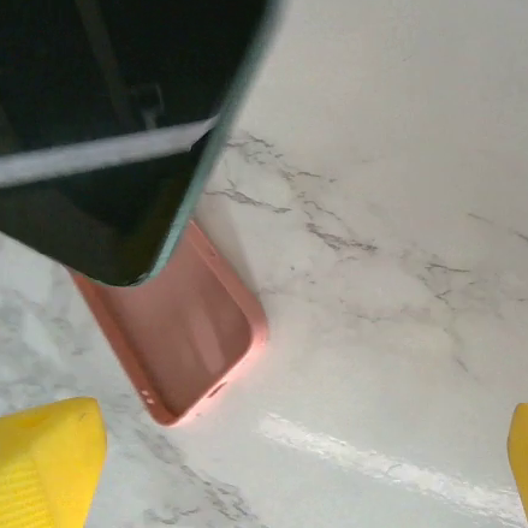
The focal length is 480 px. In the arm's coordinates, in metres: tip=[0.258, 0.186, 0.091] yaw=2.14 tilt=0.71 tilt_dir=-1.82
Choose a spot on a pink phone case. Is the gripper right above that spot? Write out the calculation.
Pink phone case: pixel (182, 330)
Where the gripper would land: (425, 361)
Error right in the image ≈ -0.107 m
Error up in the image ≈ 0.005 m
Image right, in the arm's axes = (cos(yaw), sin(yaw)) = (cos(2.14), sin(2.14)) = (-0.539, 0.842)
Image up, in the arm's axes = (-sin(yaw), cos(yaw)) = (-0.842, -0.539)
Move = error right * image right + error up * image up = -0.107 * (-0.539, 0.842) + 0.005 * (-0.842, -0.539) = (0.053, -0.093) m
New position = tip + move = (0.258, 0.186) + (0.053, -0.093) = (0.311, 0.093) m
Distance to move = sqrt(0.053^2 + (-0.093)^2) = 0.107 m
Lined up (within 0.02 m)? 0.107 >= 0.02, so no
